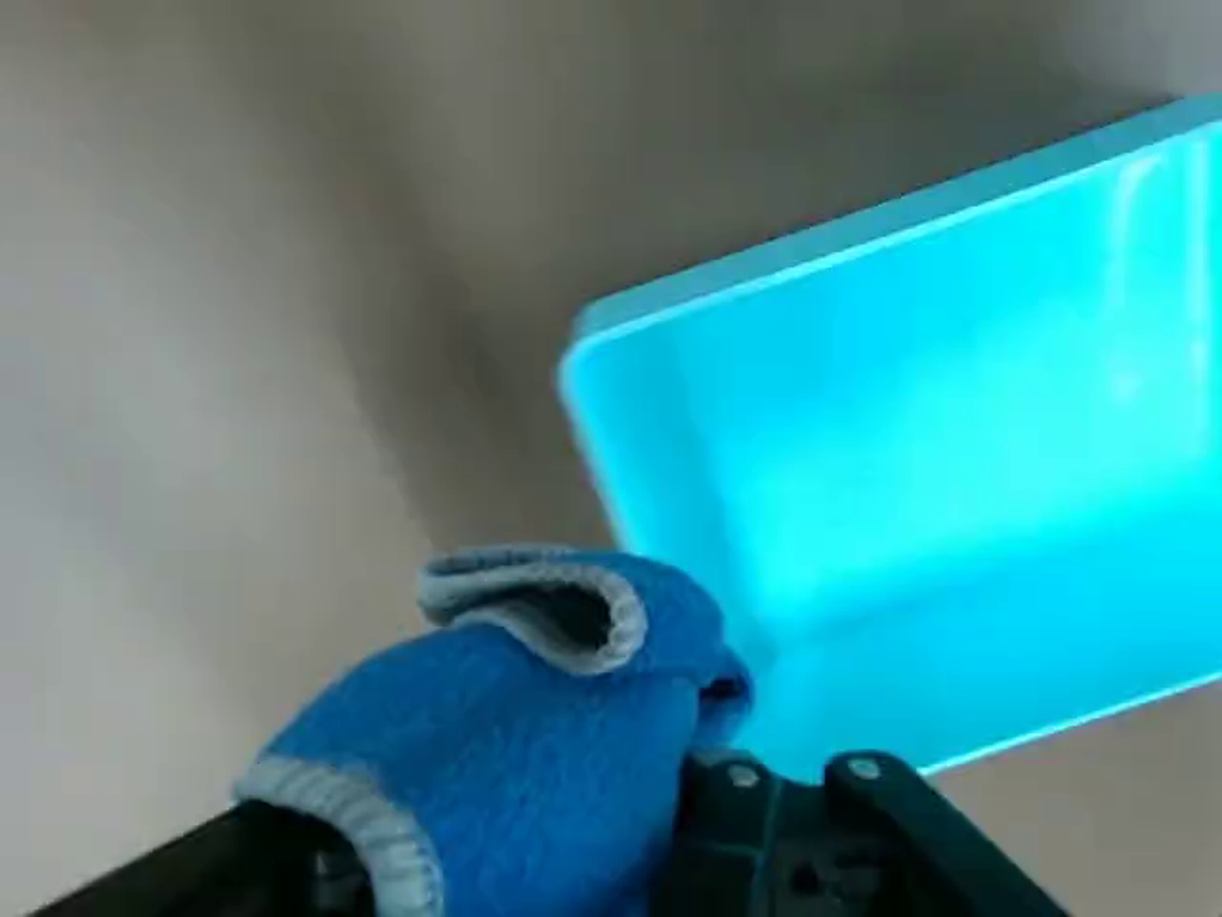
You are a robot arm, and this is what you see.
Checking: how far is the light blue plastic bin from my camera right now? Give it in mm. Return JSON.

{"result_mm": 386}

